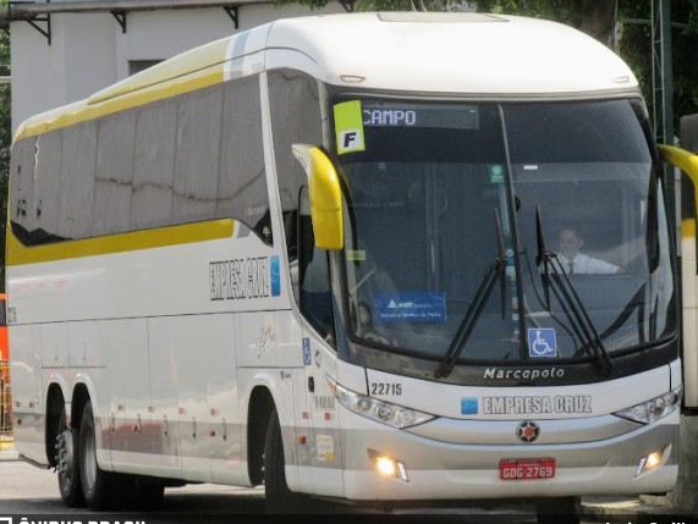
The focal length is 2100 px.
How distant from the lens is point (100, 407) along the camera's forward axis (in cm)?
1915

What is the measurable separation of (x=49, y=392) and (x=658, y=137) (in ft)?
22.0

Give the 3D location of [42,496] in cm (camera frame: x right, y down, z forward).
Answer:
(-324, 248, 2215)

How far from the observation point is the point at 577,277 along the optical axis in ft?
45.3

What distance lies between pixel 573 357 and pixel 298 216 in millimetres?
2127

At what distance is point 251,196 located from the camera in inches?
603

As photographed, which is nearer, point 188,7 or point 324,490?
point 324,490

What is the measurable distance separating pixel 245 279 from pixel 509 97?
254cm

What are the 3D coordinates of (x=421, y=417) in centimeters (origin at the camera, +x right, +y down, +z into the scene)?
(46, 99, 1337)

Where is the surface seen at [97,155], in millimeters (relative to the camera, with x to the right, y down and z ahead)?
(-2333, -985, 19428)

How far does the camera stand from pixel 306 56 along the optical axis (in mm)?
14445

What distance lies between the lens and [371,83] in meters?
14.1

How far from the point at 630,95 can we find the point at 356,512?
5125 mm

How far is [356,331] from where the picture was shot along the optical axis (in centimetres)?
1354

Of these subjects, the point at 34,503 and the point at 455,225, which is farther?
the point at 34,503

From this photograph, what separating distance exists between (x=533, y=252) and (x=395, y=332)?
3.57ft

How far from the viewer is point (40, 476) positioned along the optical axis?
86.8ft

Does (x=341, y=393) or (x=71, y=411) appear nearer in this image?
(x=341, y=393)

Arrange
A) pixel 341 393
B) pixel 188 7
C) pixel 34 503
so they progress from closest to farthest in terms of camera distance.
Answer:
pixel 341 393
pixel 34 503
pixel 188 7

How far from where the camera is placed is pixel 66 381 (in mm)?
20151

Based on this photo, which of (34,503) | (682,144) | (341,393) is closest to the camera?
(341,393)

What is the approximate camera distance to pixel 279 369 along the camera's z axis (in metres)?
14.8

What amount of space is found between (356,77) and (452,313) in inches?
69.7
